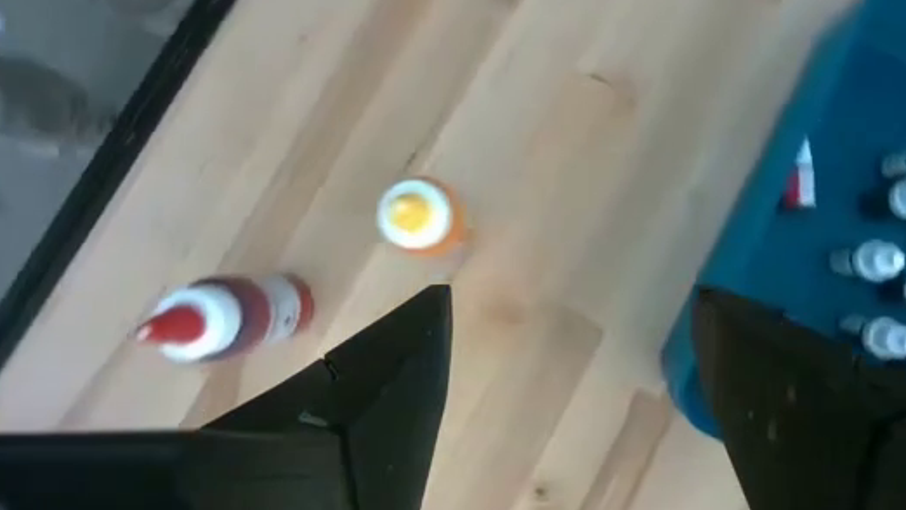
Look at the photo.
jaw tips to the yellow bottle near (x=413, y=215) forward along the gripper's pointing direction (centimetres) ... 11
